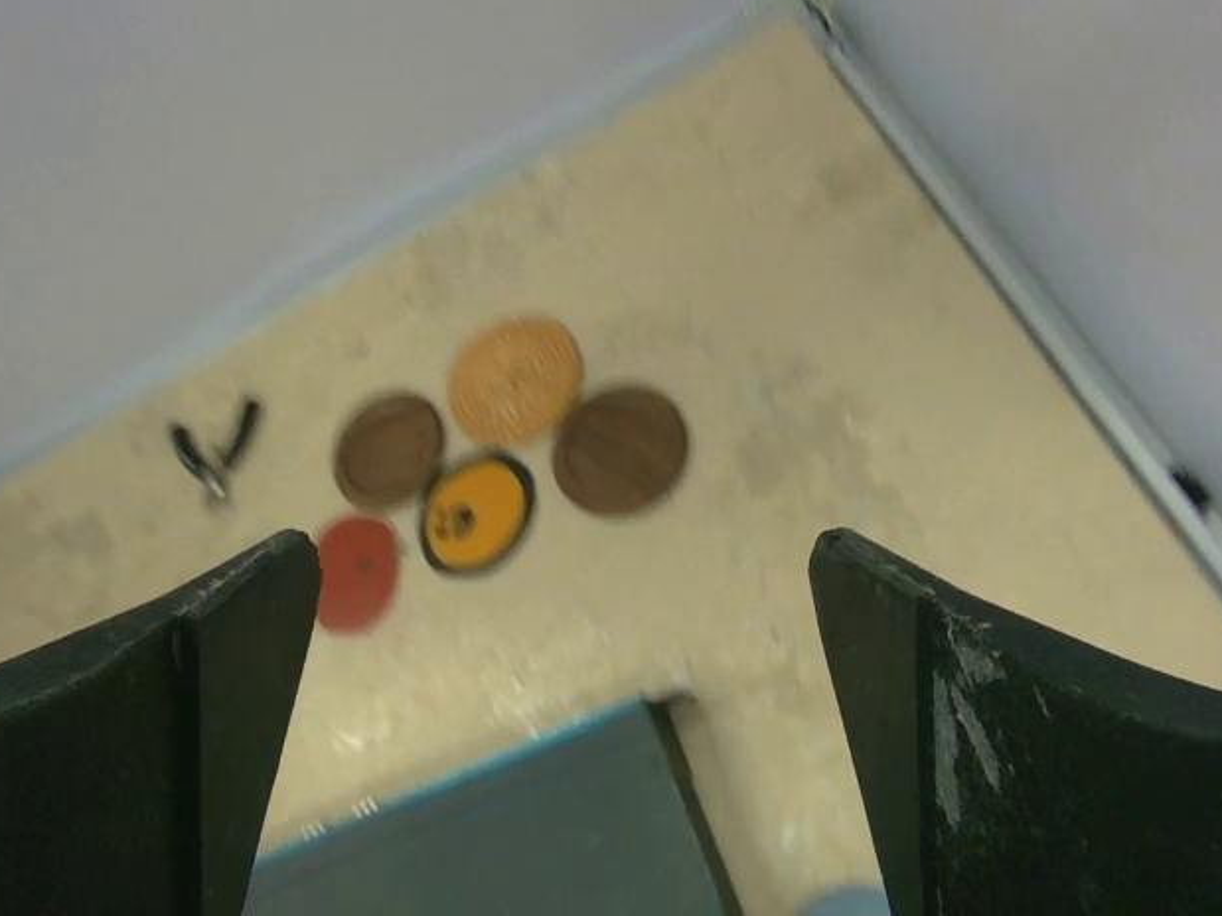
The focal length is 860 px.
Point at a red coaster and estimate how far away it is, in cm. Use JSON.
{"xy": [356, 541], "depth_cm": 60.9}
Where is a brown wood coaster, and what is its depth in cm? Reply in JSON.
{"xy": [622, 443], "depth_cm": 55.5}
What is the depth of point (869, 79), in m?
0.598
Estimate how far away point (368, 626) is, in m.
0.584
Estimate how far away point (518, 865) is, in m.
0.458
